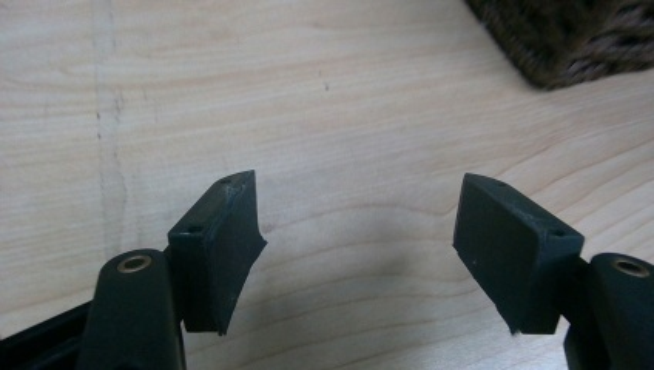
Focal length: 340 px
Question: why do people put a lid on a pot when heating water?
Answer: the lid traps heat and steam, so the water boils faster.

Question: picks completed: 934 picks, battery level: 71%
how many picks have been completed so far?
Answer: 934 picks have been completed.

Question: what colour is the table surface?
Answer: it's a light, pale wood colour.

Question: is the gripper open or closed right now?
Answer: it's open, with a wide gap between the two fingers.

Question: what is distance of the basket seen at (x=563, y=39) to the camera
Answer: I'd estimate 132mm.

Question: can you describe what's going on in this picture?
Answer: two dark gripper fingers reach in from the left and right over a wood-grain surface, with nothing held between them. in the top right corner there's part of a dark brown, woven-looking object.

